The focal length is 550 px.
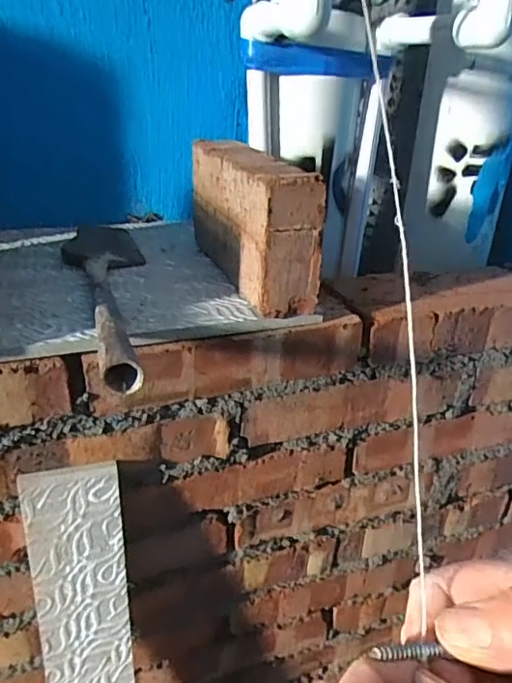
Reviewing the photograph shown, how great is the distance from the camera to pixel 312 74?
0.494 metres

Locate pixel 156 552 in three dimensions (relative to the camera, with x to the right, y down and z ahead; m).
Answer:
(-0.087, 0.183, 0.476)

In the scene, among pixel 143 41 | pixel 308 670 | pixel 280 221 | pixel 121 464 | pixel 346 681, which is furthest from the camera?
pixel 308 670

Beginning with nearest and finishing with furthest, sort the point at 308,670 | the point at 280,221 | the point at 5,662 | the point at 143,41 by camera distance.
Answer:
the point at 280,221 < the point at 5,662 < the point at 143,41 < the point at 308,670

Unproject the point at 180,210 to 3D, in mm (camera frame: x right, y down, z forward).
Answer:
(-90, -155, 650)

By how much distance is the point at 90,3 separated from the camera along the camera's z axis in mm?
531

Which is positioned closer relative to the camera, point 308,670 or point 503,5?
point 503,5

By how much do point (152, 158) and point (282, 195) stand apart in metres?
0.301

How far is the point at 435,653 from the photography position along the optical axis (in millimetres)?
197

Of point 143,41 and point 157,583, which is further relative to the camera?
point 143,41

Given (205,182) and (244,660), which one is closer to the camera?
(205,182)

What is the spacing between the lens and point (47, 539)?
1.337 feet

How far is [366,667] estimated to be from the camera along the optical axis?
184 mm

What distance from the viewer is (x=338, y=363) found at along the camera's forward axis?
45.5cm

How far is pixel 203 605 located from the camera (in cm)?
52.9

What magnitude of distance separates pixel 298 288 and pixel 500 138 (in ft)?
1.160

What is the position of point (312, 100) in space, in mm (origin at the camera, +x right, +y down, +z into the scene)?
(55, -236, 537)

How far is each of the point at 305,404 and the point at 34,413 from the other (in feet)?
0.692

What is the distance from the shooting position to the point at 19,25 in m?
0.515

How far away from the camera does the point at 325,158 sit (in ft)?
1.704

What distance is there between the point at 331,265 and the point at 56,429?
333mm

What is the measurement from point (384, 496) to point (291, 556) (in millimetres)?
111

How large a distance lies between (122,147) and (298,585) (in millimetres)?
500
